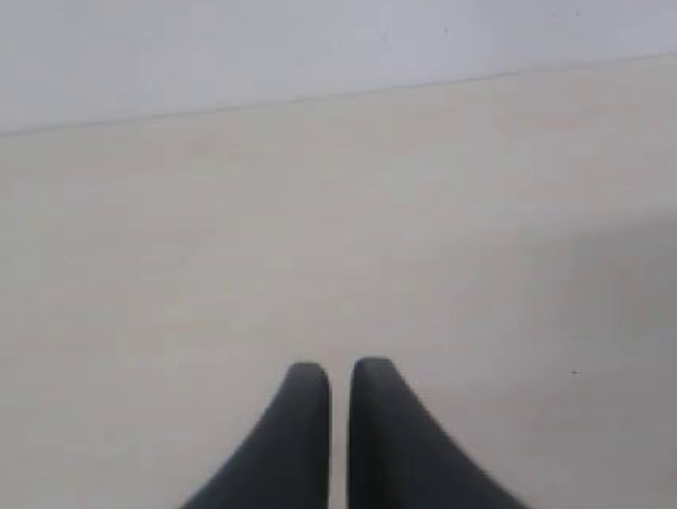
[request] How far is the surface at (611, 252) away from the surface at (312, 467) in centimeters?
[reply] about 38.6 cm
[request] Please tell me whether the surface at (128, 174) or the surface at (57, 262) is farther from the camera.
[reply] the surface at (128, 174)
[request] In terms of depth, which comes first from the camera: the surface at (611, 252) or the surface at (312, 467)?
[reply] the surface at (312, 467)
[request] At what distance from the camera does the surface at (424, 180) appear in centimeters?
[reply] about 52.6 cm
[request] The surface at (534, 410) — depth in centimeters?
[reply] about 34.7 cm
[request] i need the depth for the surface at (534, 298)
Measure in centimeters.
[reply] about 41.1 cm
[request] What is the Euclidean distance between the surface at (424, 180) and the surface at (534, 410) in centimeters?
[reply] about 21.7 cm
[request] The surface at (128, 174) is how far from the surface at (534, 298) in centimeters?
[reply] about 32.1 cm
